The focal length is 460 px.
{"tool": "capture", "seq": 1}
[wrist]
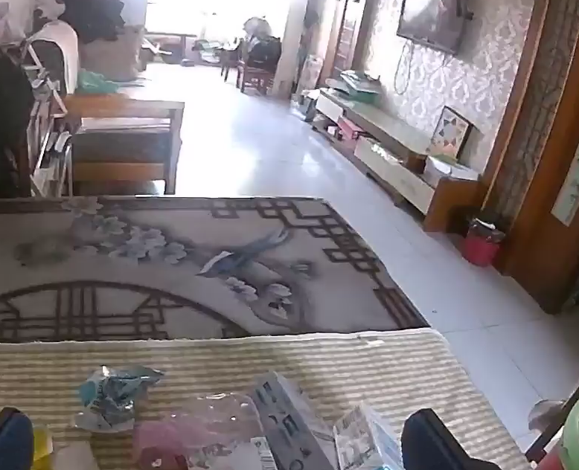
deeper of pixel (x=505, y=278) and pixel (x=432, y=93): pixel (x=432, y=93)
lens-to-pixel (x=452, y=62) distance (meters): 2.94
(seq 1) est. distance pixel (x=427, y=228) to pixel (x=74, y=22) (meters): 2.69
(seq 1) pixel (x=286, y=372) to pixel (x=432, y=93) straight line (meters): 3.12
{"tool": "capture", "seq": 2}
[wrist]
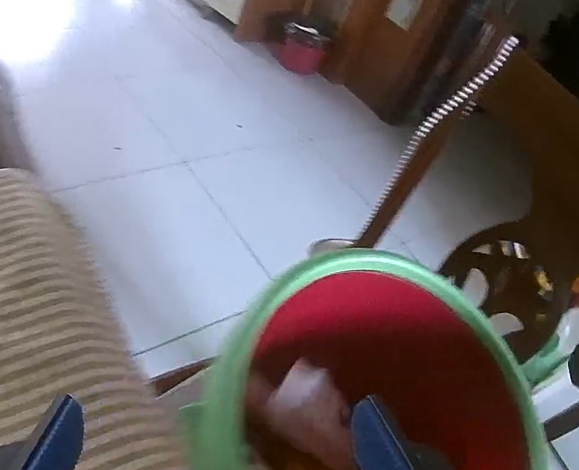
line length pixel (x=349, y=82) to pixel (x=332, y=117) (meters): 0.38
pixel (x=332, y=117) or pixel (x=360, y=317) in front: pixel (x=360, y=317)
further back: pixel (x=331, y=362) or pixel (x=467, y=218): pixel (x=467, y=218)
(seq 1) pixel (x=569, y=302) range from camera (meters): 2.27
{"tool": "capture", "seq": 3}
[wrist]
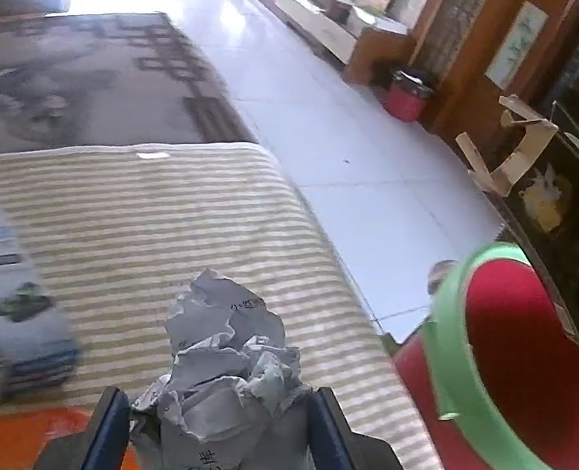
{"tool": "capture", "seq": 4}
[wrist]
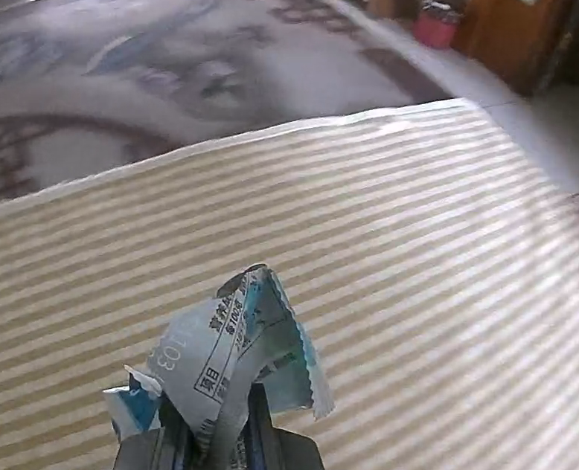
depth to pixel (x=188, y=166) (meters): 0.27
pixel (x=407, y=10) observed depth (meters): 2.36
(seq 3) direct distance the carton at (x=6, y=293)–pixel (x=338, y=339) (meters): 0.23
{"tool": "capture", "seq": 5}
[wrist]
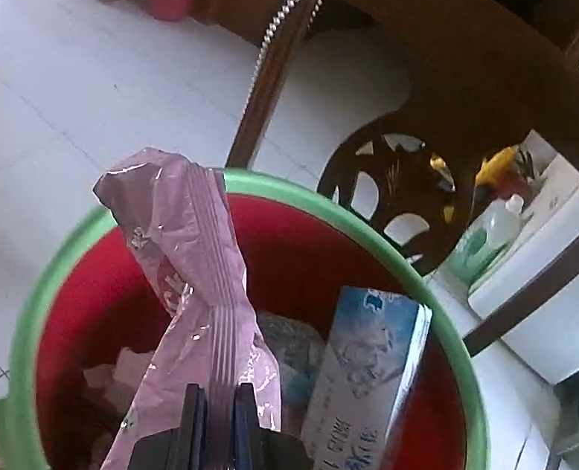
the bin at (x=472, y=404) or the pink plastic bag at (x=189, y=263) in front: pink plastic bag
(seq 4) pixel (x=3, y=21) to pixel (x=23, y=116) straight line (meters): 0.21
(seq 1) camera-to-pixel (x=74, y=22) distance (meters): 2.68
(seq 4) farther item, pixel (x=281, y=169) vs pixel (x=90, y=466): pixel (x=281, y=169)
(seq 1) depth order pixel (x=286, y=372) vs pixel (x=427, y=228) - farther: pixel (x=427, y=228)
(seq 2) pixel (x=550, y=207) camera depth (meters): 0.45
